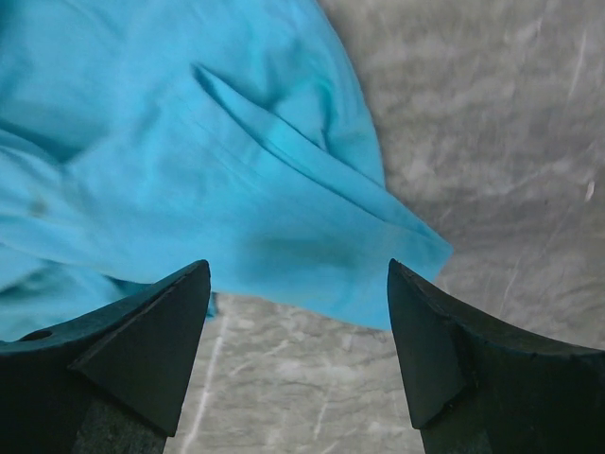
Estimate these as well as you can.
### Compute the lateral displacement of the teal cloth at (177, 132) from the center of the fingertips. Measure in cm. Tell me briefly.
Roughly 5.4 cm to the left for the teal cloth.

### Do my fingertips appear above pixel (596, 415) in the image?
Yes.

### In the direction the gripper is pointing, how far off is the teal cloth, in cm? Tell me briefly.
Approximately 5.4 cm.

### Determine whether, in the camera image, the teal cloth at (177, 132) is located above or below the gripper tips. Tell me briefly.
In the camera image, the teal cloth at (177, 132) is above the gripper tips.

